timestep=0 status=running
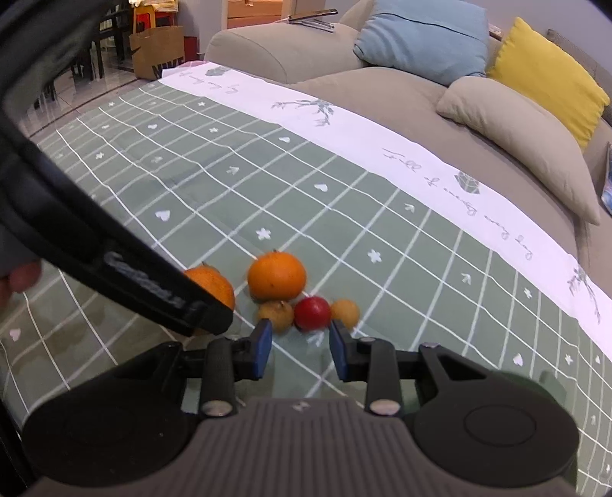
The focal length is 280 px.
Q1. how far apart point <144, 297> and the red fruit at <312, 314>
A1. About 5.6 inches

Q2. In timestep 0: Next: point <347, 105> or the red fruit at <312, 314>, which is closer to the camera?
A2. The red fruit at <312, 314>

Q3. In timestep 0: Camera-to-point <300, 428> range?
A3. About 1.9 inches

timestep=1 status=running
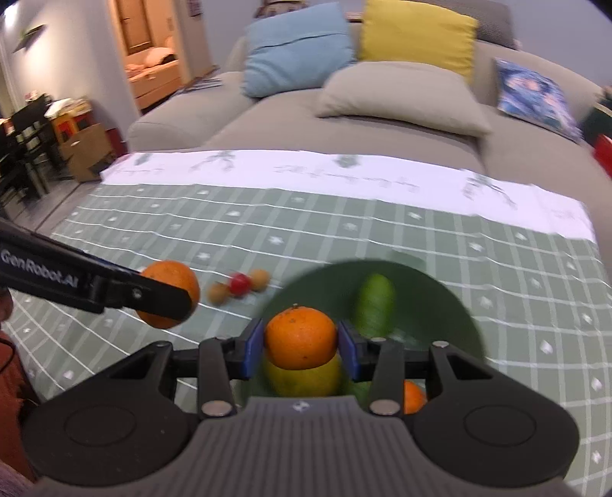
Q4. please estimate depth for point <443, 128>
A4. About 22.8 inches

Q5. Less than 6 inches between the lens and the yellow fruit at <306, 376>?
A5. No

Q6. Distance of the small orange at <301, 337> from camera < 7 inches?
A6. Yes

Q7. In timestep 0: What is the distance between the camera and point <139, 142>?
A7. About 13.4 inches

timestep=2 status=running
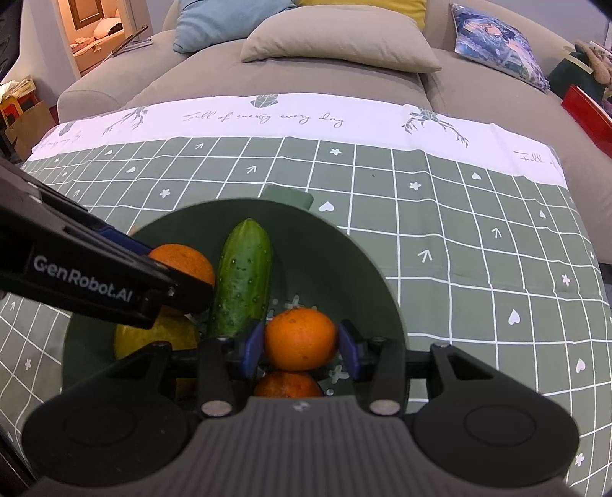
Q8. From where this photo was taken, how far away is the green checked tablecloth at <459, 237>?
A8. About 10.1 inches

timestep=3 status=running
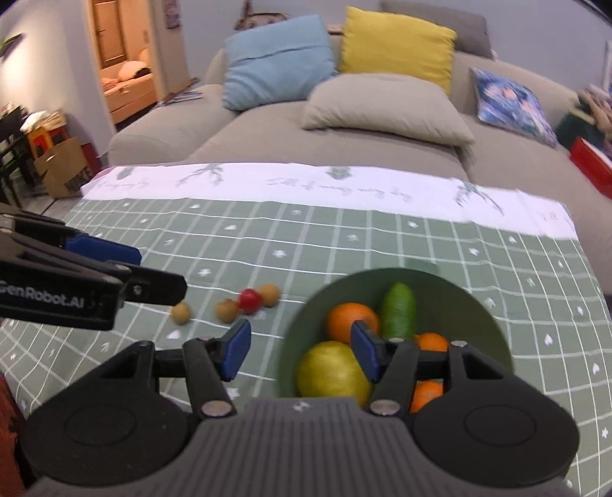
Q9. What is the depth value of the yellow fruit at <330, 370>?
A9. About 8.2 inches

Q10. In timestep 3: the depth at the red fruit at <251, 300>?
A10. About 12.4 inches

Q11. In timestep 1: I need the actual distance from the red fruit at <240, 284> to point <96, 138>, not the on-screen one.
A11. About 75.9 inches

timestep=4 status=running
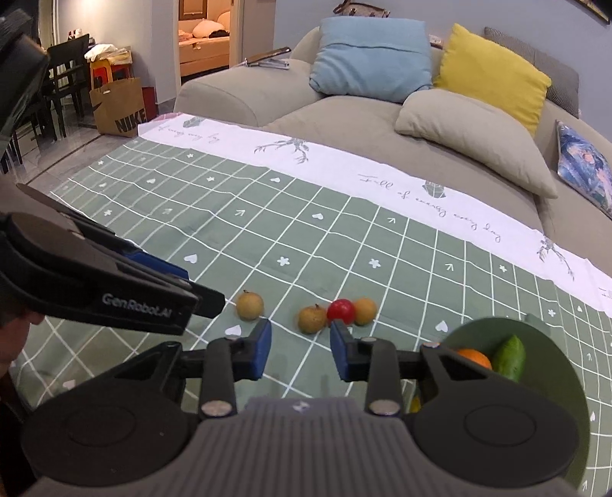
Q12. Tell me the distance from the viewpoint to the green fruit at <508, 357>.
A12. About 7.1 inches

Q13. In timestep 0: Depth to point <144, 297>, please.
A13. About 2.9 inches

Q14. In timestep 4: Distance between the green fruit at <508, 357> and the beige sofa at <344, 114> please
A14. About 27.7 inches

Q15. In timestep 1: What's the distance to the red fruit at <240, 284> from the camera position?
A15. About 13.0 inches

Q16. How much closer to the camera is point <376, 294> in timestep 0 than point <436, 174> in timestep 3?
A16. 12.2 inches

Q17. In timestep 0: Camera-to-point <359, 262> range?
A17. About 10.3 inches

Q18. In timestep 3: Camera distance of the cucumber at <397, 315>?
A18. About 9.5 inches

